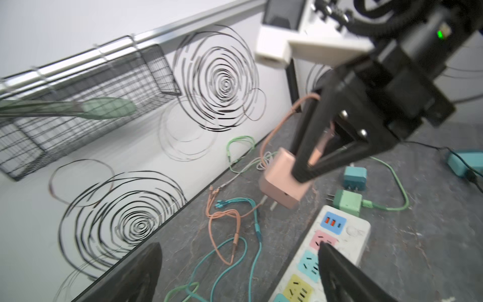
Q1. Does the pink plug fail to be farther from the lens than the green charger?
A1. yes

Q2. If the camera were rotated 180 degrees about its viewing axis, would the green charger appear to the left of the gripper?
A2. yes

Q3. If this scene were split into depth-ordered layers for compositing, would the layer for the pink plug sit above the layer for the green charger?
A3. yes

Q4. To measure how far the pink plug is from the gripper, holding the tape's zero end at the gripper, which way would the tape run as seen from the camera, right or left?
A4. right

